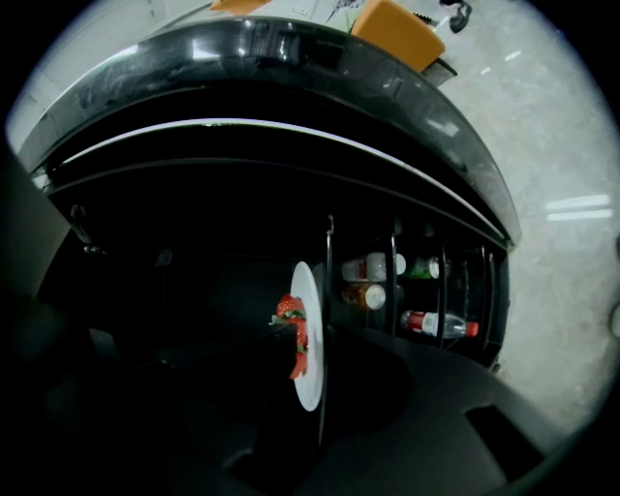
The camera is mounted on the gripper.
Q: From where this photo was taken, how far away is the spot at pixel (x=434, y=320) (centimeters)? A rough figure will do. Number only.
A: 29
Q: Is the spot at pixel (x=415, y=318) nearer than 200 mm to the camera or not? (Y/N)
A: N.
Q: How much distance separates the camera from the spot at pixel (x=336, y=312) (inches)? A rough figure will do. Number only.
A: 14
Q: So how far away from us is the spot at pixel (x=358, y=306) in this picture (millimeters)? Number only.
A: 315
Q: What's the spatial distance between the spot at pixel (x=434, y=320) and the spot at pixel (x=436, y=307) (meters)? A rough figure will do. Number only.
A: 0.06
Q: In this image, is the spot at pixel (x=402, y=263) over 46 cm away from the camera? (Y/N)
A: N.
